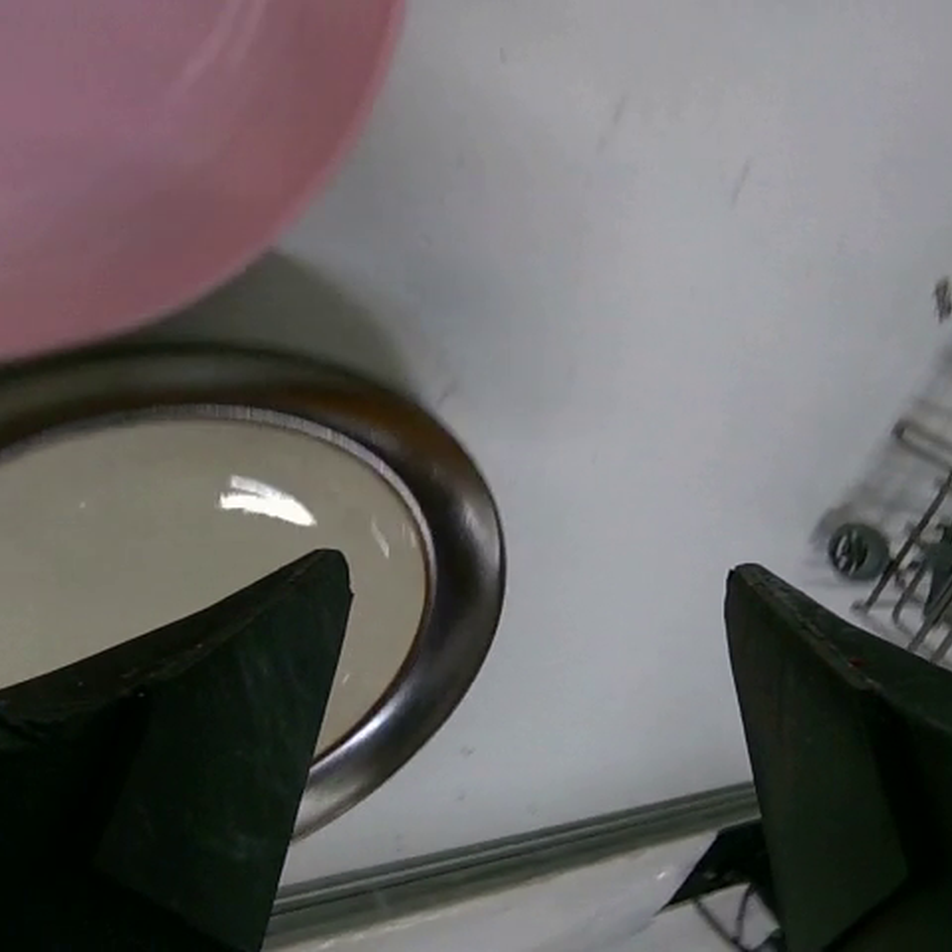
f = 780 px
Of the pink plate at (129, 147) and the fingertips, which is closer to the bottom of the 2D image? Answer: the fingertips
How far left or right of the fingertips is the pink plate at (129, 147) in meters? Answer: 0.093 meters to the left
